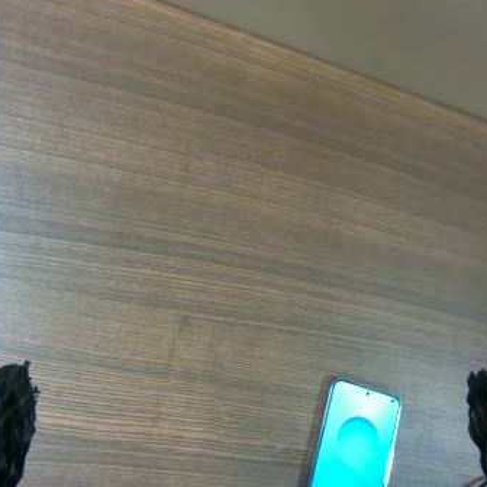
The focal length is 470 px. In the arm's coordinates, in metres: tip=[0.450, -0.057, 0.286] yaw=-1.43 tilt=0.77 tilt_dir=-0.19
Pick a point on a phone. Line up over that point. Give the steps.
Phone: at (352, 463)
Where the gripper would land: (143, 363)
Error right in the image ≈ 0.180 m
Error up in the image ≈ -0.081 m
Image right, in the arm's axes = (cos(yaw), sin(yaw)) = (cos(-1.43), sin(-1.43)) = (0.140, -0.990)
Image up, in the arm's axes = (-sin(yaw), cos(yaw)) = (0.990, 0.140)
Move = error right × image right + error up × image up = 0.180 × (0.140, -0.990) + (-0.081) × (0.990, 0.140) = (-0.055, -0.190) m
Goal = tip + move = (0.450, -0.057) + (-0.055, -0.190) = (0.395, -0.247) m
Distance to move = √((-0.055)² + (-0.190)²) = 0.198 m
Lined up before moving (within 0.02 m)? 0.198 ≥ 0.02, so no
